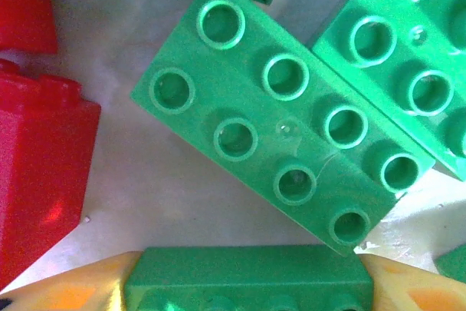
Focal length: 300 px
pre-approach TCP alignment for the longer green lego at (283, 138) - Right by 0.7 centimetres, up by 4.4 centimetres.
the red lego at (38, 173) lateral side vs the fingertips - Left.
EE-frame vertical error the red lego at (38, 173) - Up by 3.8 centimetres.
the longer green lego at (283, 138) camera distance - 6.5 centimetres.
